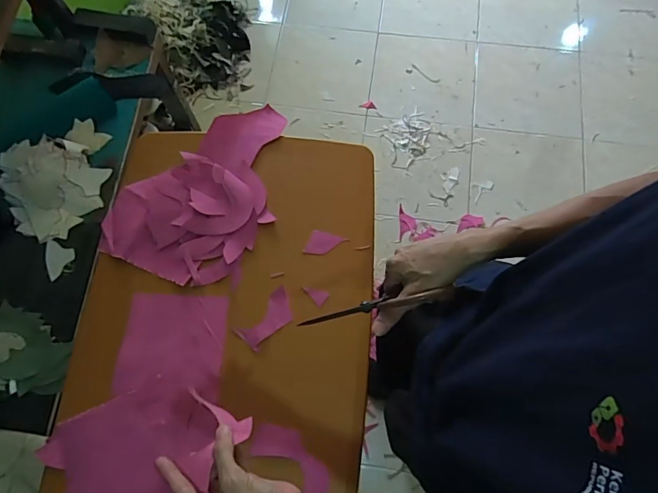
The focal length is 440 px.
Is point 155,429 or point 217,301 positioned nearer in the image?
point 155,429

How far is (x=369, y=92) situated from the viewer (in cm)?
164.4

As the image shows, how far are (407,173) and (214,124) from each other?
871mm

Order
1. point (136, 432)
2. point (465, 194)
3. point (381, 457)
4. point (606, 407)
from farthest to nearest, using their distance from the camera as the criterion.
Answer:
point (465, 194), point (381, 457), point (136, 432), point (606, 407)

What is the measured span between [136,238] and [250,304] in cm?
23.9

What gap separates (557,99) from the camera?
1.64m

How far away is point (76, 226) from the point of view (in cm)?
88.5

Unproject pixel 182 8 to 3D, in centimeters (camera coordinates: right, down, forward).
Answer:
(-59.1, -95.7, 176.1)

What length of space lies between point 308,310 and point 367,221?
0.19 meters

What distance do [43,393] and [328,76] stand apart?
4.500 ft

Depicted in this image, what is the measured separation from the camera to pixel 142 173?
0.90 metres

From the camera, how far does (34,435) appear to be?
751mm

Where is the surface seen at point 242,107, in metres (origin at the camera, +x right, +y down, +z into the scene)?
(-0.327, -0.528, 1.664)

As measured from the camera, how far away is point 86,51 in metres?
1.02

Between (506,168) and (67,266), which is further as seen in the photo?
(506,168)

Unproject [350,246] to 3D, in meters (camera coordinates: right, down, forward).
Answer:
(0.037, 0.000, 0.764)

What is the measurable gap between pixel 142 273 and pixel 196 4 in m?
1.48

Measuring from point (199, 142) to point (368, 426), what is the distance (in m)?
0.94

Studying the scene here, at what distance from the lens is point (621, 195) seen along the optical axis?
446mm

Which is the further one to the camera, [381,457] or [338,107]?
[338,107]

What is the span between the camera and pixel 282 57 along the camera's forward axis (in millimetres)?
1729

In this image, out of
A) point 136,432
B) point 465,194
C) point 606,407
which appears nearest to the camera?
point 606,407

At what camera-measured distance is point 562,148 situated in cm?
159.9
